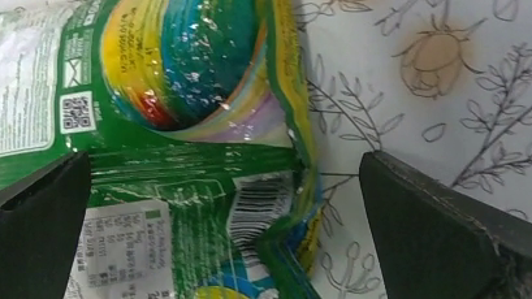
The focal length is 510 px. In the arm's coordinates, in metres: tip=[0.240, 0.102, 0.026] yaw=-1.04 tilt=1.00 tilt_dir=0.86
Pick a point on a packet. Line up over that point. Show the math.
Packet: at (167, 76)
Where the gripper would land: (225, 165)
Offset right in the image ≈ -0.012 m
Offset up in the image ≈ 0.025 m
Image right, in the arm's axes = (cos(yaw), sin(yaw)) = (cos(-1.04), sin(-1.04)) = (0.506, -0.862)
Image up, in the arm's axes = (-sin(yaw), cos(yaw)) = (0.862, 0.506)
Move = offset right · image right + offset up · image up = -0.012 · (0.506, -0.862) + 0.025 · (0.862, 0.506) = (0.015, 0.023) m
New position = tip + move = (0.240, 0.102) + (0.015, 0.023) = (0.255, 0.125) m
Length of the move = √(0.015² + 0.023²) = 0.027 m
Lined up already (within 0.02 m)? 0.027 ≥ 0.02, so no
